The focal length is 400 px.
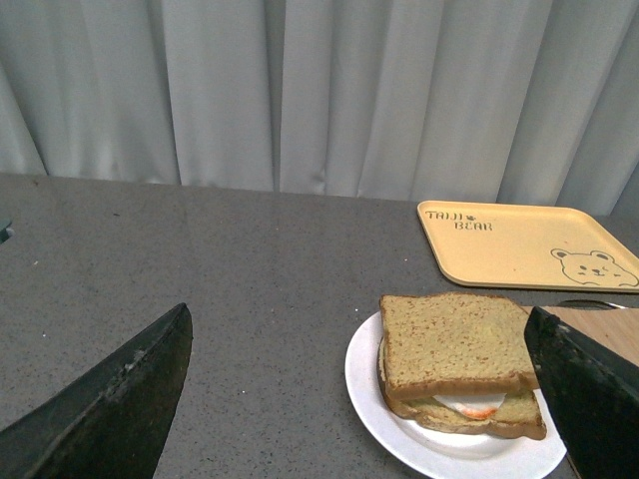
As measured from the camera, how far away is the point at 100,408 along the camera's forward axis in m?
0.064

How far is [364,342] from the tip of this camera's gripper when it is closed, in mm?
317

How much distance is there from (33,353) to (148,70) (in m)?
0.453

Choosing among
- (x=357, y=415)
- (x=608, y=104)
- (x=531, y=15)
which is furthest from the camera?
(x=608, y=104)

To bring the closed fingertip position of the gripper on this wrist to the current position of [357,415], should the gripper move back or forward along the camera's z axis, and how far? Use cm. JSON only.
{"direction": "forward", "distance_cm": 26.2}

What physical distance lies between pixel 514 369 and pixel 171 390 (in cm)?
31.7

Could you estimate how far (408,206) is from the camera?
2.423 ft

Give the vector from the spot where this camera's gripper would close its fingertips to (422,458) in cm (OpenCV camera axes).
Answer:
(7.0, 14.7, 20.5)

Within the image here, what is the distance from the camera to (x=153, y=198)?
0.705m

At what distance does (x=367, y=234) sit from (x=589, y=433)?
56.5 cm

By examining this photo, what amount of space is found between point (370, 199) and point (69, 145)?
0.563 m

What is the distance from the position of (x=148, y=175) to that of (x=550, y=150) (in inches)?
28.19

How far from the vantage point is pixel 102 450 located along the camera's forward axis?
0.214 ft

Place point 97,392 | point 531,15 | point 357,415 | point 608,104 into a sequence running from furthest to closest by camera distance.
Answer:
point 608,104
point 531,15
point 357,415
point 97,392

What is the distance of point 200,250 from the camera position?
1.878 feet

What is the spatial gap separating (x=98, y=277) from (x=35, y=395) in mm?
177

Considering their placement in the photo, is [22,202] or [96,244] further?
[22,202]

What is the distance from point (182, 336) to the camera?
91mm

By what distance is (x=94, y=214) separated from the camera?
25.41 inches

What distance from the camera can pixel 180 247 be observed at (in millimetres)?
575

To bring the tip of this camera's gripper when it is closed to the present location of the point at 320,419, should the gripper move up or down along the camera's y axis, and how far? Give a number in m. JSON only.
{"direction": "down", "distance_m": 0.138}

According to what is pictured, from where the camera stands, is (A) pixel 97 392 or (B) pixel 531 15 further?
(B) pixel 531 15

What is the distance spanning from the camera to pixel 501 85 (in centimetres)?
61.2

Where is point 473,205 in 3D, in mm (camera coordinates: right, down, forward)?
(280, -73, 721)

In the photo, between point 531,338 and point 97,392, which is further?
point 531,338

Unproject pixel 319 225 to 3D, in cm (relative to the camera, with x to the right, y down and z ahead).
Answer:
(0.0, -3.3, 65.5)

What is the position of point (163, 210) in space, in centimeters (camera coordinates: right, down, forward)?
(-26.1, -5.9, 66.7)
